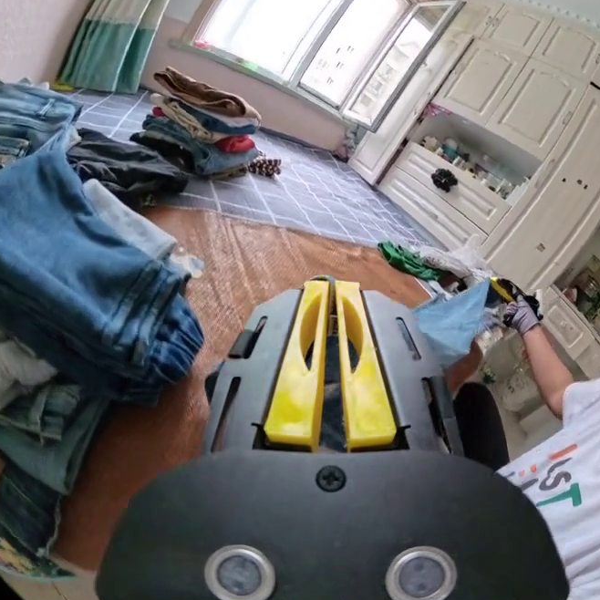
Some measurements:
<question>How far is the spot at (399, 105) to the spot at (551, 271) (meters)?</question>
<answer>2.83</answer>
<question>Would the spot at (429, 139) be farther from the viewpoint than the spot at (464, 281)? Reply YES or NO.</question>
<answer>YES.</answer>
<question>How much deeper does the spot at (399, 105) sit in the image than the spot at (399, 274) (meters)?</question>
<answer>1.14</answer>
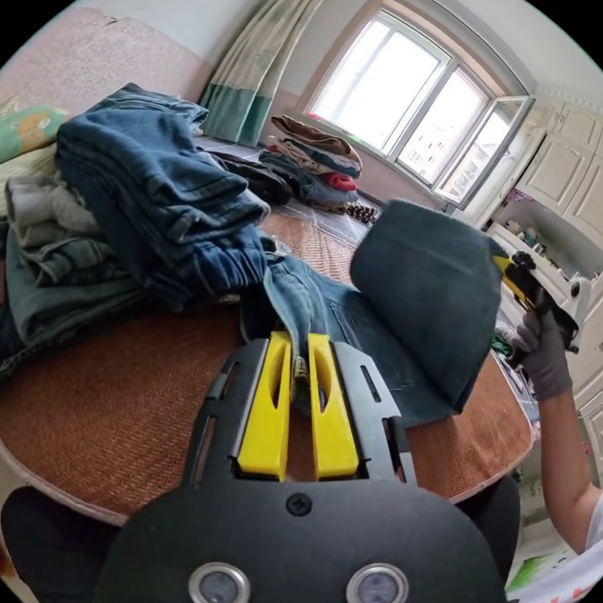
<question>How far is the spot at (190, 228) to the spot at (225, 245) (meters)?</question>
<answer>0.07</answer>
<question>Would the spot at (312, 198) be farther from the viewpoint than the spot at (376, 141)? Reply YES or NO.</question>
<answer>NO.</answer>
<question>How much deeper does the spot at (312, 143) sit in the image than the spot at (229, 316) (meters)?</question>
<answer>0.67</answer>
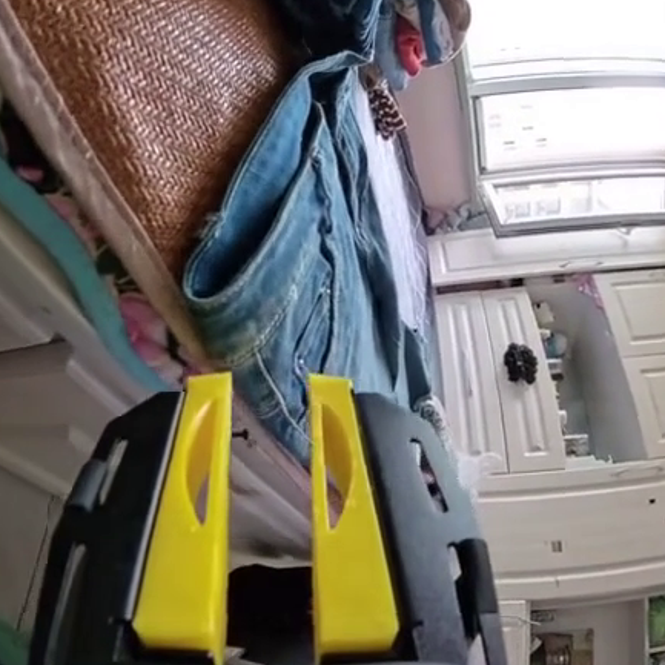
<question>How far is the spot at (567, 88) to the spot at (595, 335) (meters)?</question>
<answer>2.19</answer>
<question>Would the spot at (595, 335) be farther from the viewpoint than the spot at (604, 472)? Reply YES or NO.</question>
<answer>YES.</answer>
